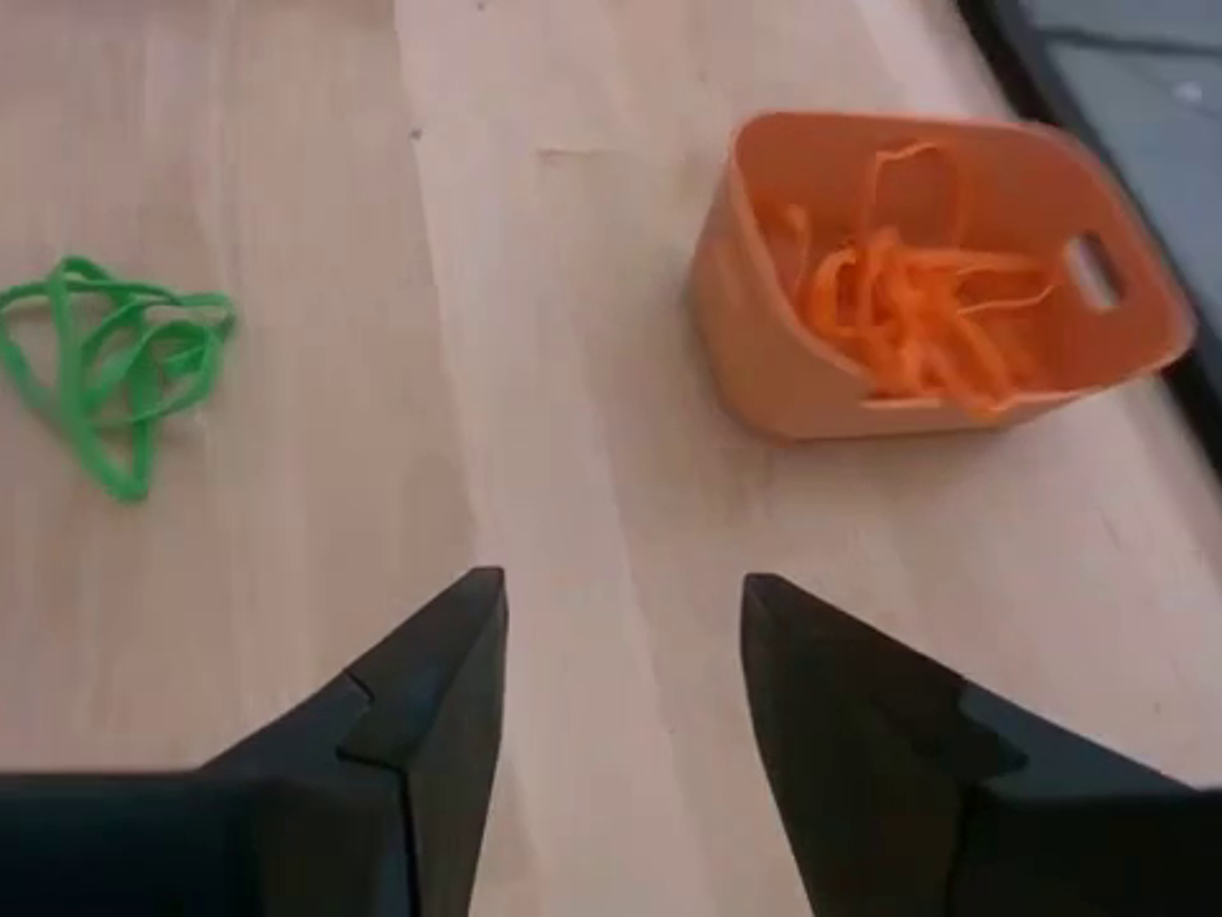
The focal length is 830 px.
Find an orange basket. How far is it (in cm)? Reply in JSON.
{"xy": [1106, 329], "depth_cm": 29.3}
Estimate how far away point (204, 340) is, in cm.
24.6
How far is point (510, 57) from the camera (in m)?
0.34
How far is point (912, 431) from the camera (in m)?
0.28
